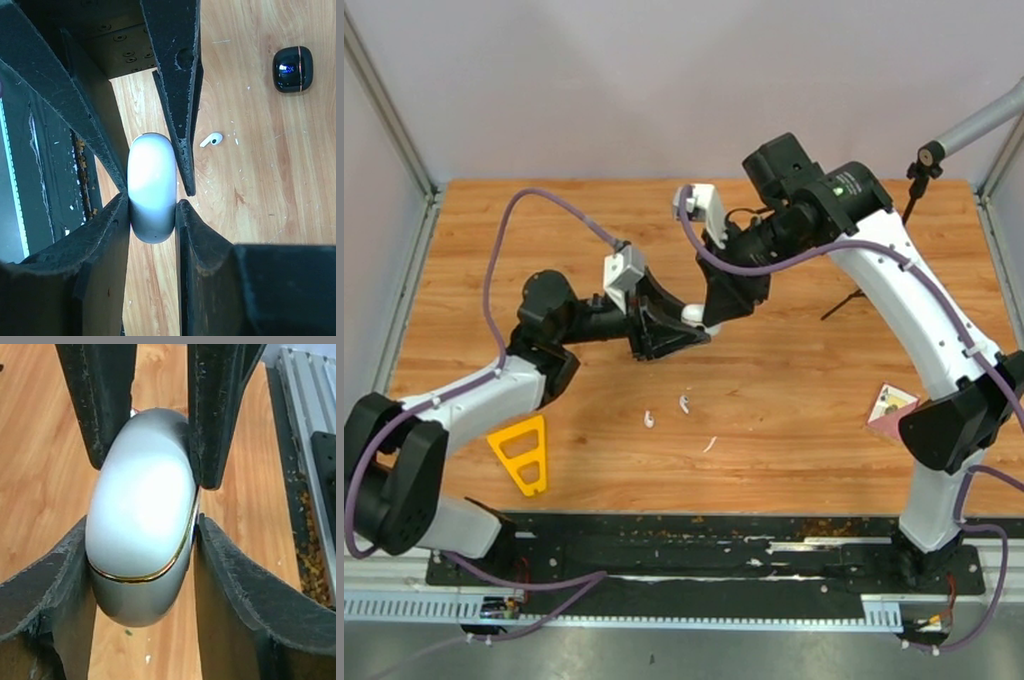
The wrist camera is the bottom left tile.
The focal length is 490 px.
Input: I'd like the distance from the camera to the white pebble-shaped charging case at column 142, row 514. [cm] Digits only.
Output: 10.6
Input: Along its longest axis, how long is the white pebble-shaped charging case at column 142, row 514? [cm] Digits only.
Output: 5.6
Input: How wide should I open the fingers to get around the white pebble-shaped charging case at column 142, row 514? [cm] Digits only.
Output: 2.5
